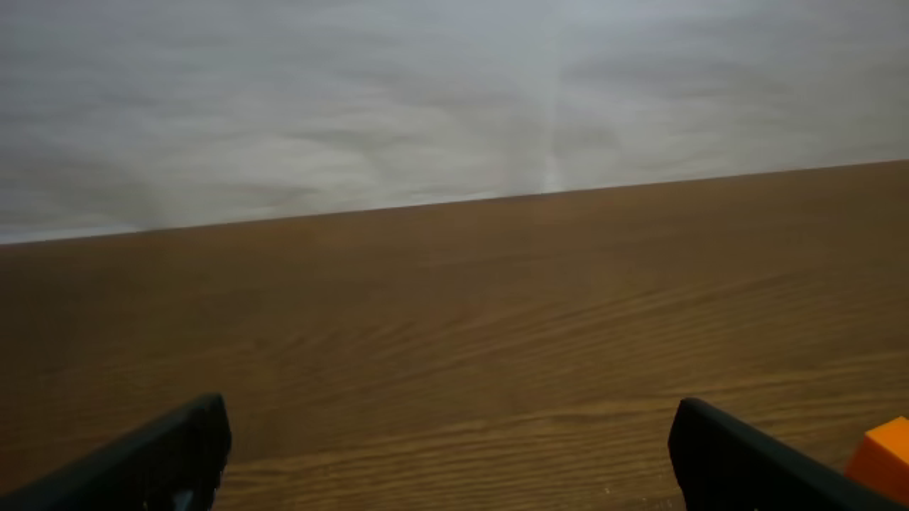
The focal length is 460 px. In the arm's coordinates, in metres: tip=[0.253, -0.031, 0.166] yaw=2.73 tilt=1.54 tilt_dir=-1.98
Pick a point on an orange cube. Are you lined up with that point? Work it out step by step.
Orange cube: at (884, 457)
Where the gripper would land if lowered vertically: below the image
Offset right in the image ≈ 0.195 m
Offset up in the image ≈ 0.086 m
Image right, in the arm's axes = (cos(yaw), sin(yaw)) = (cos(2.73), sin(2.73)) = (-0.916, 0.400)
Image up, in the arm's axes = (-sin(yaw), cos(yaw)) = (-0.400, -0.916)
Move = offset right * image right + offset up * image up = 0.195 * (-0.916, 0.400) + 0.086 * (-0.400, -0.916) = (-0.213, -0.001) m
Target = tip + move = (0.253, -0.031) + (-0.213, -0.001) = (0.040, -0.032) m
Length of the move = sqrt((-0.213)^2 + (-0.001)^2) = 0.213 m
Lined up (within 0.02 m)? 0.213 >= 0.02, so no
